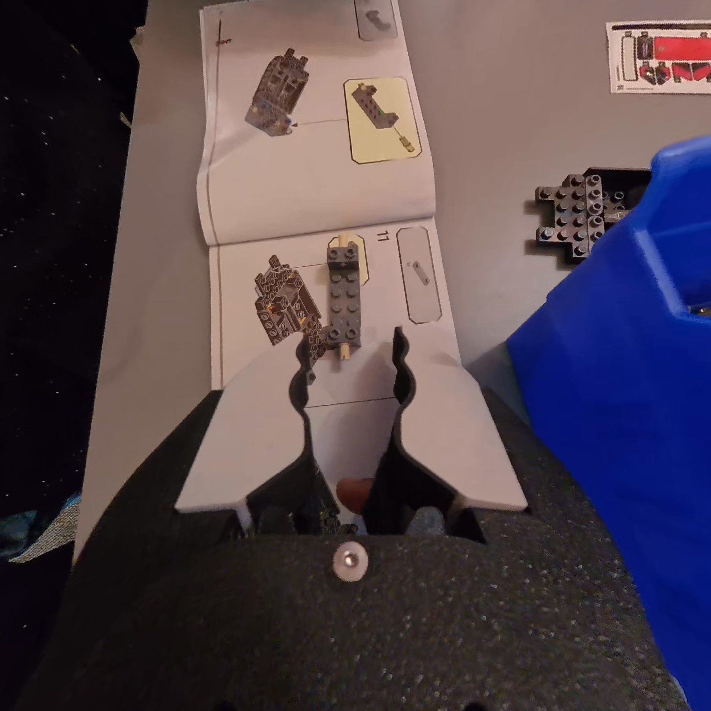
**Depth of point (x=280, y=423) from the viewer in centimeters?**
8.0

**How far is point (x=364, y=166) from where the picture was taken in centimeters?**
16.7

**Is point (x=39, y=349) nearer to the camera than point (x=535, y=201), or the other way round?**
point (x=535, y=201)

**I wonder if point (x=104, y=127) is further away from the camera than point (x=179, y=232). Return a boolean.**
True

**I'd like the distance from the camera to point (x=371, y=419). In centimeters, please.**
14.6

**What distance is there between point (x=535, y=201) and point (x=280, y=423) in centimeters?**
18.0

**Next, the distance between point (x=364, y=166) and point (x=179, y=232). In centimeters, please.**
11.4

